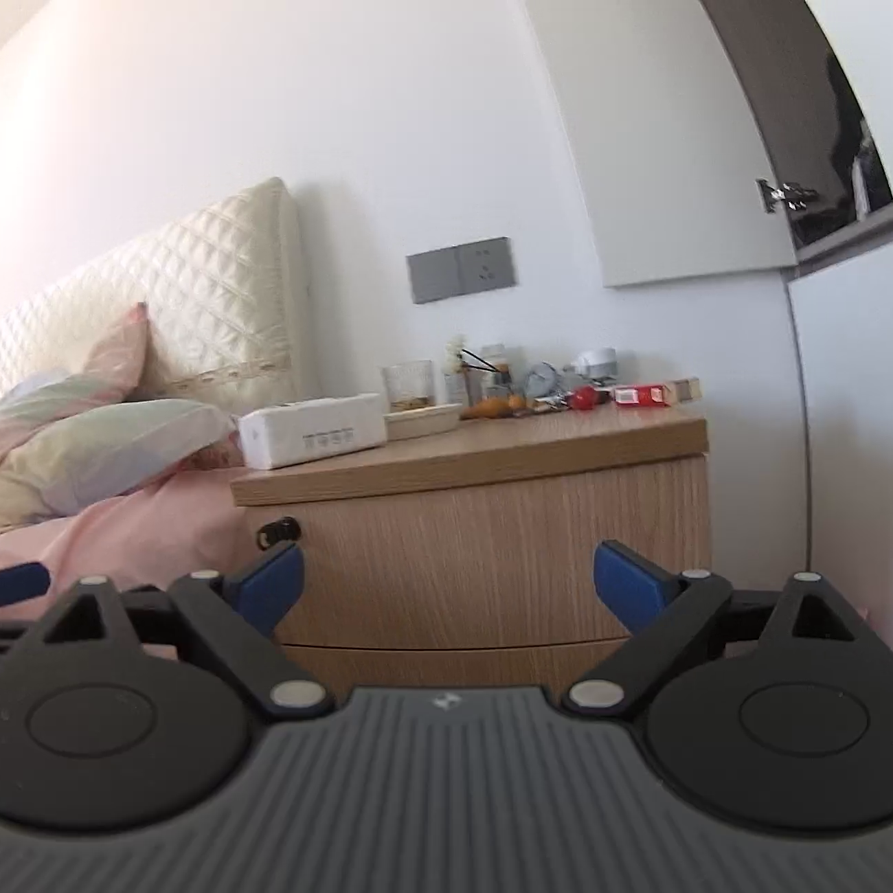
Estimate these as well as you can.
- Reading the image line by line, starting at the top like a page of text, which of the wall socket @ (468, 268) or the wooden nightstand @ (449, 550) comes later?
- the wooden nightstand
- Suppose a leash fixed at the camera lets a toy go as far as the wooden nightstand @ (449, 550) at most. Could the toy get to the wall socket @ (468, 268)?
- no
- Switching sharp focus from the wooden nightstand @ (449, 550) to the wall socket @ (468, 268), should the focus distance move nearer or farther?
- farther
